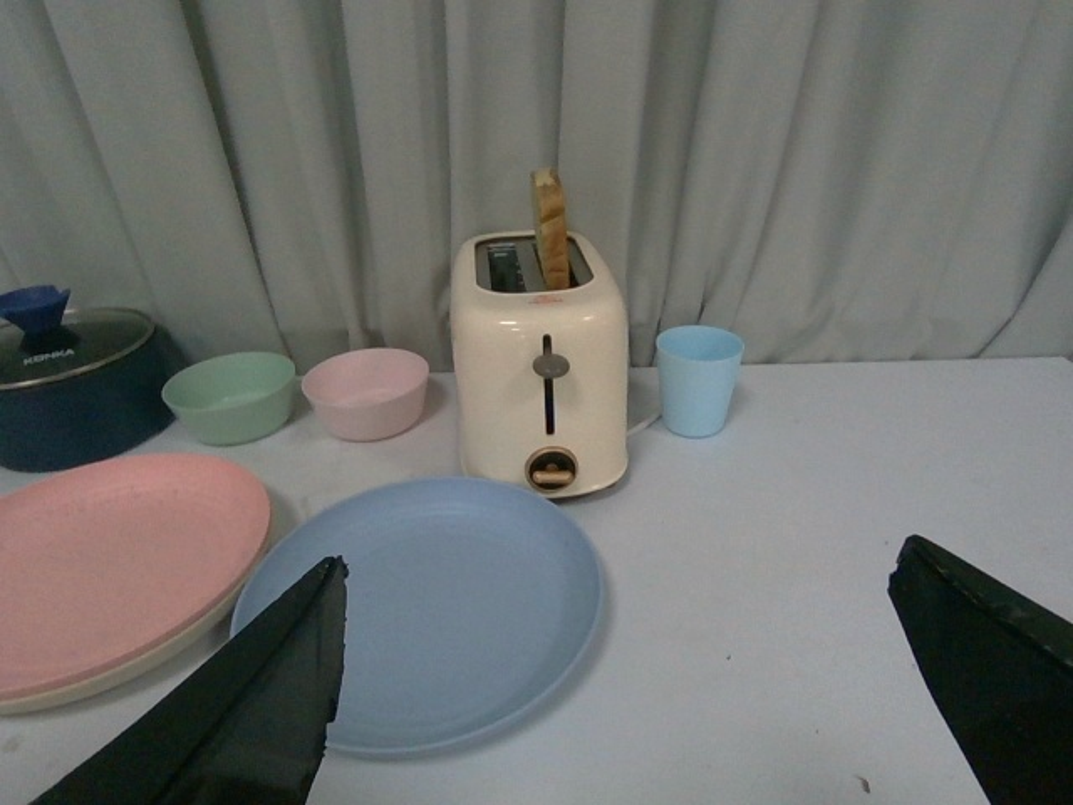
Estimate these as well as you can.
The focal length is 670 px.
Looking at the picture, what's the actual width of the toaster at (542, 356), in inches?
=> Around 5.0 inches.
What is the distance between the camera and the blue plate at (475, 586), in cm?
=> Around 44.8 centimeters.
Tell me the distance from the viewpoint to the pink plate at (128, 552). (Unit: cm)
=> Around 47.9 centimeters.
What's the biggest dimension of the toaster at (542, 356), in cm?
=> Around 18.7 centimeters.
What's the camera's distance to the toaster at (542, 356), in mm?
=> Around 449 millimeters.
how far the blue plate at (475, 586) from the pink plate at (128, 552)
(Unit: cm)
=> Around 25.7 centimeters.
